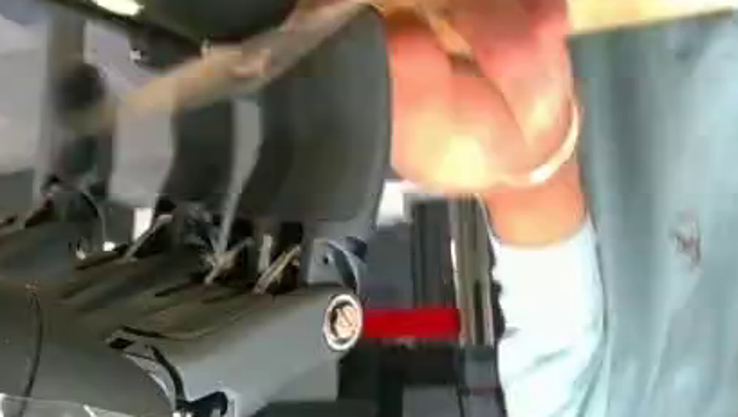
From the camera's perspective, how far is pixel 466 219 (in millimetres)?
1287

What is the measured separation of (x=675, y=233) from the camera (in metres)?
0.685

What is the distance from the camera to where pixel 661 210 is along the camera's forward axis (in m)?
0.688

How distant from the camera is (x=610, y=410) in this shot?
66.3 cm

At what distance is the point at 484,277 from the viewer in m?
1.251

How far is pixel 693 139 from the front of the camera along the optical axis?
696mm

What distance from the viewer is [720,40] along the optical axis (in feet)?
2.312
